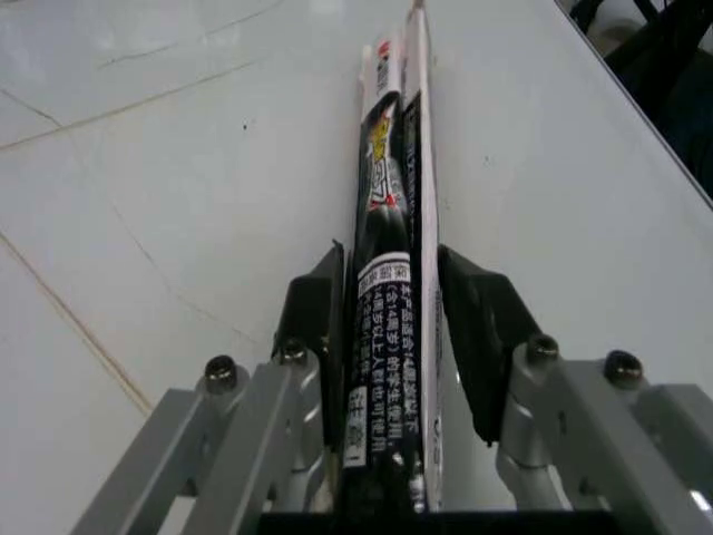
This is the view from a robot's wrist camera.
Input: What is the true 3D distance from the spot at (26, 382) to the spot at (155, 184)?
Output: 3.1 inches
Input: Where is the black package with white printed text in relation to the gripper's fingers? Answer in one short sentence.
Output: The black package is between the gripper's two fingers.
Input: Give me the depth of the flat wrapper @ (390, 256).
Output: 4.9 inches
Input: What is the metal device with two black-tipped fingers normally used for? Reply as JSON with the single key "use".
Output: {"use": "grasping and holding objects"}
Input: what's the real distance the flat wrapper @ (390, 256) to the spot at (458, 55)
Output: 5.3 inches
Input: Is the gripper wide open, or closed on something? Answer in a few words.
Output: Closed on something
